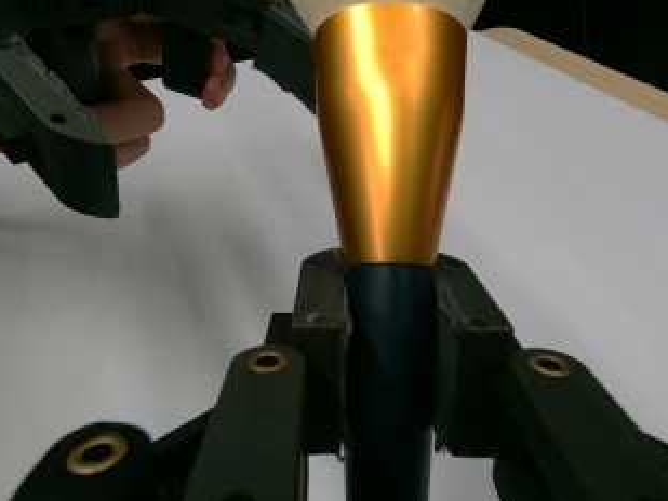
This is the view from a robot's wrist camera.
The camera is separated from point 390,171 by 7.9cm.
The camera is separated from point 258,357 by 6.4cm.
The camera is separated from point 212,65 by 19.0cm.
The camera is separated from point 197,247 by 28.2cm.
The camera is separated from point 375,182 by 7.9cm.
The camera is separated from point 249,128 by 38.1cm.
